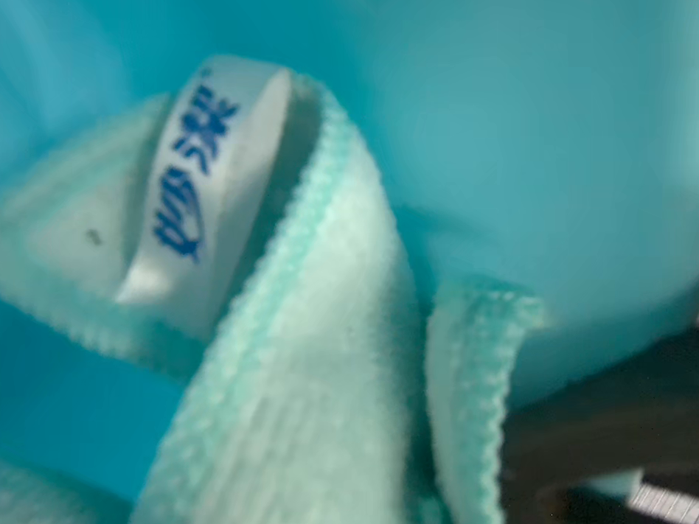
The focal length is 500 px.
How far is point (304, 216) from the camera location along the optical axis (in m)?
0.065

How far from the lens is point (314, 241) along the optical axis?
6.5 centimetres

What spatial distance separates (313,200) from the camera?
65 mm

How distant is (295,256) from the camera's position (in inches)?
2.54

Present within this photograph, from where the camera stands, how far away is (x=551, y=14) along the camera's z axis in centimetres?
5.0

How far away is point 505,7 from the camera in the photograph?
52 millimetres

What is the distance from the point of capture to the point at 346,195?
0.066 meters
